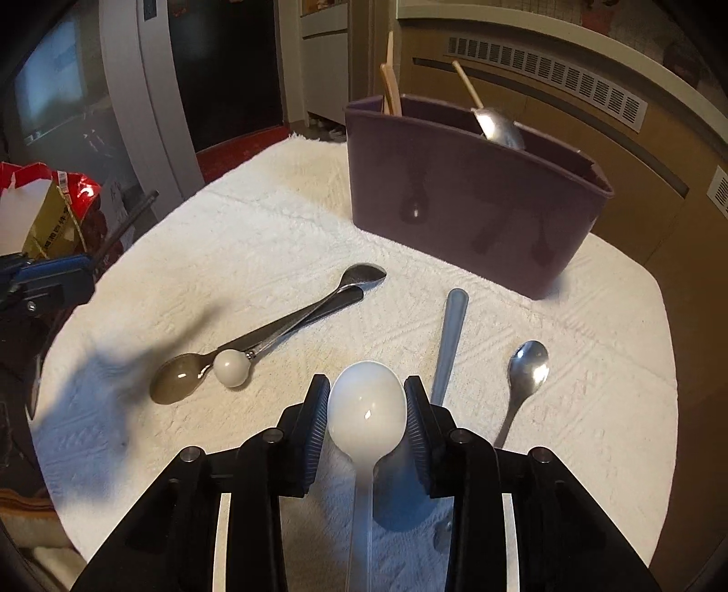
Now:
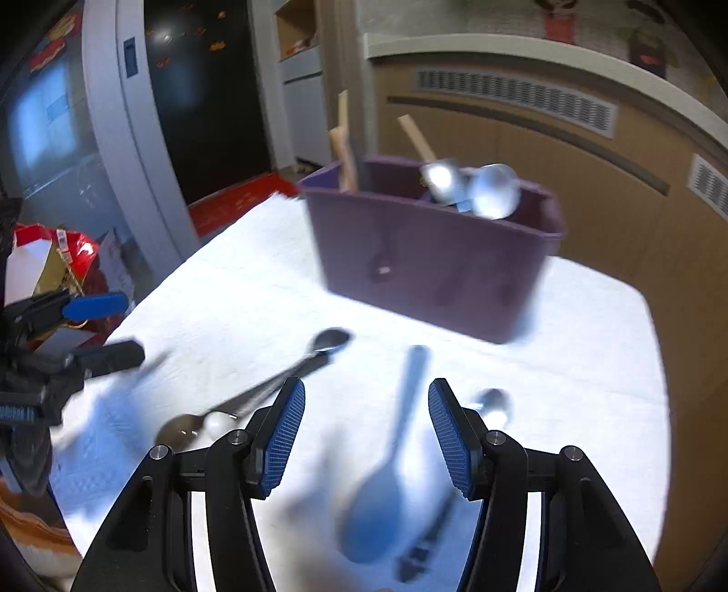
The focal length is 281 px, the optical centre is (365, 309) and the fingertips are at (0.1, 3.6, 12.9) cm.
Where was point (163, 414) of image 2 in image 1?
[163, 354]
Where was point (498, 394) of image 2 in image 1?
[539, 346]
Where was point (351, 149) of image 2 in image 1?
[396, 83]
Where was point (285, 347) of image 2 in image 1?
[309, 280]
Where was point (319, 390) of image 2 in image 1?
[350, 329]
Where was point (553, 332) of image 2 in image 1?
[585, 297]
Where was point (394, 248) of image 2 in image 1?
[435, 188]
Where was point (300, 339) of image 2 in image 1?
[326, 273]
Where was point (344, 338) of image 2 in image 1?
[376, 275]
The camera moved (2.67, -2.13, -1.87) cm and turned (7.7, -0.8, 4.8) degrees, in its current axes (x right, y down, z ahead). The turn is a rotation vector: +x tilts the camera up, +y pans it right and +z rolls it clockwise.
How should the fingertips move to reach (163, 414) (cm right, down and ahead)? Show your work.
In image 1: (163, 354)
Lens distortion: too large to triangulate
Estimated depth: about 17.6 cm
Right of the camera: about -16.7 cm
Down from the camera: about 8.7 cm
Offset = (right, down, depth) - fingertips = (-16.7, 8.7, 17.6) - (0.1, 3.6, 12.9) = (-16.8, 5.1, 4.7) cm
Between the fingers? no
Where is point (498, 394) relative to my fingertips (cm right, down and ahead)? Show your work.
In image 1: (539, 346)
Lens distortion: too large to triangulate
Estimated depth: about 16.6 cm
Right of the camera: about 8.8 cm
Down from the camera: about 5.7 cm
Offset = (right, down, depth) - fingertips = (8.8, 5.7, 16.6) - (0.1, 3.6, 12.9) = (8.7, 2.1, 3.7) cm
Between the fingers? no
